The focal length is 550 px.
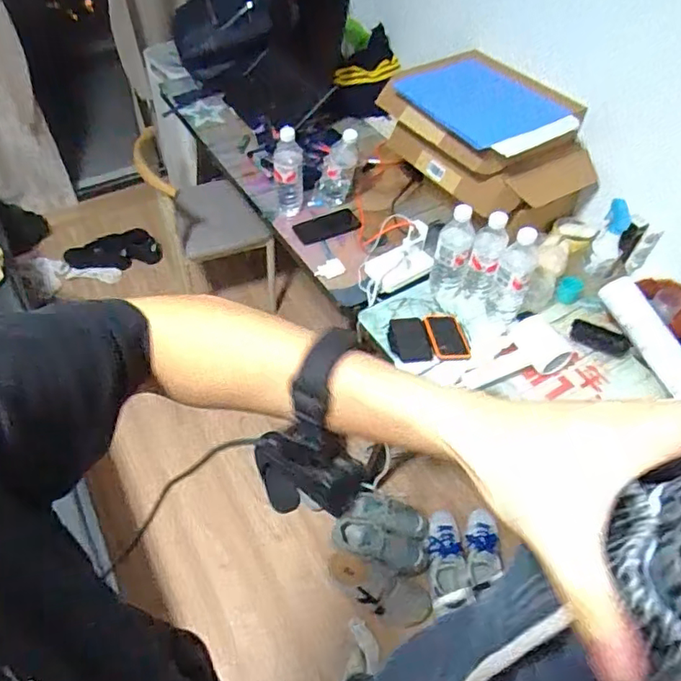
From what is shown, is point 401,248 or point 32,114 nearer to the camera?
point 401,248

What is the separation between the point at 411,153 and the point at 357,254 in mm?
266

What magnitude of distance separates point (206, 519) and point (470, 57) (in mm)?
1402

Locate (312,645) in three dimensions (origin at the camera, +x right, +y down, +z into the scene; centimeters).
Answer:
(-7.1, 73.5, 139.2)

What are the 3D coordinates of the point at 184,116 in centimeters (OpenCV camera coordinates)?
(-46.1, -66.6, 157.5)

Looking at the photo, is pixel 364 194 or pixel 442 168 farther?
pixel 364 194

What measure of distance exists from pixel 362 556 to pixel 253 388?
127.9cm

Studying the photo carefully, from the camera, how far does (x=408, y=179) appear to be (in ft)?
4.830

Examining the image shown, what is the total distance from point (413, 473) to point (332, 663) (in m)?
0.556

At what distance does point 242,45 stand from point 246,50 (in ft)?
0.059

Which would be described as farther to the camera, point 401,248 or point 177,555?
point 177,555

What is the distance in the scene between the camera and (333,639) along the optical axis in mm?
1394

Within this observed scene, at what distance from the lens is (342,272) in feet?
4.111

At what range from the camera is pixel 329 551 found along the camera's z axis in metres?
1.525

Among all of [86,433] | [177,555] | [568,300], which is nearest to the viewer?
[86,433]

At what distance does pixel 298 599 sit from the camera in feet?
4.812

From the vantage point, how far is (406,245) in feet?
4.007

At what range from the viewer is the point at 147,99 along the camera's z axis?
1979mm

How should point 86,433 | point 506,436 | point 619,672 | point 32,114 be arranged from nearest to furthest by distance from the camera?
point 619,672
point 506,436
point 86,433
point 32,114

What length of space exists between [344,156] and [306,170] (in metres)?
0.268

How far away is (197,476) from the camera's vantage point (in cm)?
163.3

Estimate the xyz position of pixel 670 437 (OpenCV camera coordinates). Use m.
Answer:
(0.134, 0.039, 0.239)

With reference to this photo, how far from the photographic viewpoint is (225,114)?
1.657 m
